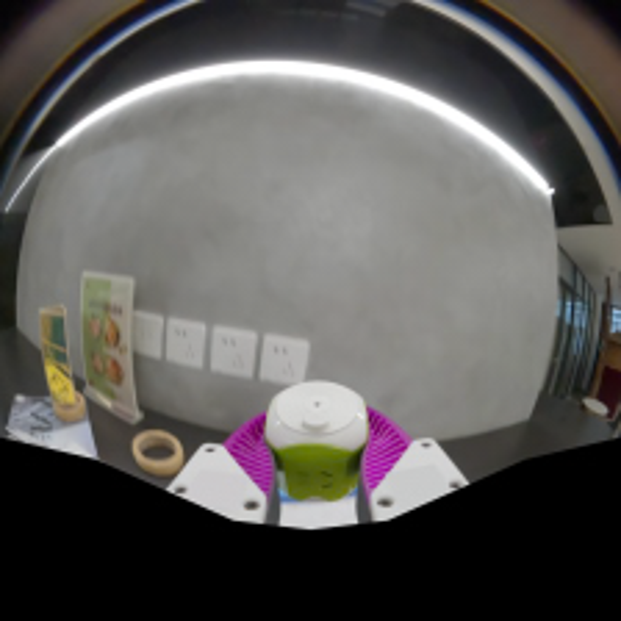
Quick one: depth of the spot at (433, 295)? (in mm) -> 474
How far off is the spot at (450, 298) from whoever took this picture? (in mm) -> 478
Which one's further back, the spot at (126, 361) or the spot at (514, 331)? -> spot at (514, 331)
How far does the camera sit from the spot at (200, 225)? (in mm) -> 429
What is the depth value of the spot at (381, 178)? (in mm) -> 448
